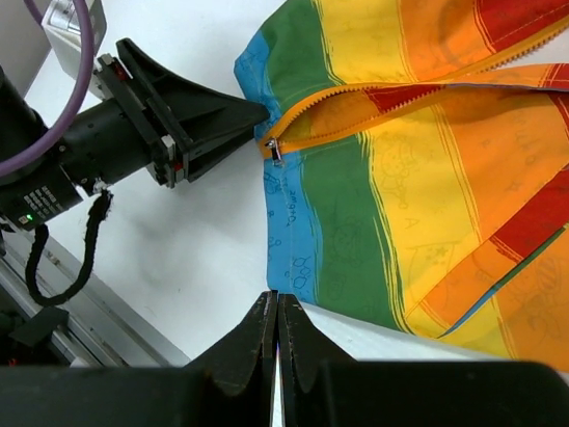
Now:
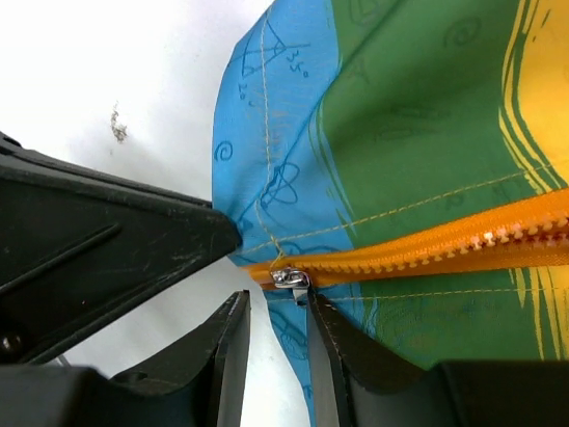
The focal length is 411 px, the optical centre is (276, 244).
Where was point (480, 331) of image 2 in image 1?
[329, 184]
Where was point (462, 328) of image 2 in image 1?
[322, 184]
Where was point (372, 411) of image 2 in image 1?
on the gripper
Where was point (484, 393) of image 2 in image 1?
on the gripper
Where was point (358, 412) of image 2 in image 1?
on the gripper
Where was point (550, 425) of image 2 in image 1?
on the gripper
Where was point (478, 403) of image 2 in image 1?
on the gripper
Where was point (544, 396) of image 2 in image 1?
on the gripper
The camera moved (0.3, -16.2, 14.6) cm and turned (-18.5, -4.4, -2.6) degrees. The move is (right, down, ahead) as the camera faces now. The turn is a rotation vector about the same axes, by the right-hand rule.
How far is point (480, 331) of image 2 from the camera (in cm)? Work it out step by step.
Match in image 1: (329, 184)
Lens distortion: small
Without the rotation = (329, 184) rotated by (18.5, 4.4, 2.6) degrees = (376, 38)
Disparity in y = 38 - 331 = -293 px
Pixels from centre = 38 - 244 = -206 px
Depth = (focal length × move down - pixels from centre × move ahead) / disparity = (411 × (-16.2) - (-206) × 14.6) / (-293) = (-6658.2 - (-3007.6)) / (-293) = -3650.6 / (-293) = 12.5 cm
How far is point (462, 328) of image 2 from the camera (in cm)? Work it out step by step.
Match in image 1: (322, 184)
Lens distortion: small
Without the rotation = (322, 184) rotated by (18.5, 4.4, 2.6) degrees = (368, 38)
Disparity in y = 38 - 328 = -290 px
Pixels from centre = 38 - 244 = -206 px
Depth = (focal length × move down - pixels from centre × move ahead) / disparity = (411 × (-16.2) - (-206) × 14.6) / (-290) = (-6658.2 - (-3007.6)) / (-290) = -3650.6 / (-290) = 12.6 cm
